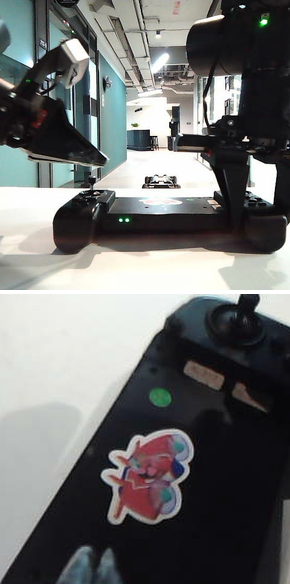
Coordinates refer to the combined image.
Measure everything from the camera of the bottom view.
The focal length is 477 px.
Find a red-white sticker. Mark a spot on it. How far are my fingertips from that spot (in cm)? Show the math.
Where the fingertips would meet: at (95, 571), depth ≈ 9.5 cm
Red-white sticker: at (149, 477), depth ≈ 19.0 cm
Ahead = object depth - fingertip depth = 19.0 - 9.5 = 9.5 cm
Right of the fingertips ≈ 1.2 cm
Down from the fingertips ≈ 0.1 cm
Total distance = √(ahead² + right² + down²) = √(9.5² + 1.2² + 0.1²) = 9.6 cm
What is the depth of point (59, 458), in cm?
21.7
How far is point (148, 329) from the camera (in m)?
0.280
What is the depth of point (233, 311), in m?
0.244
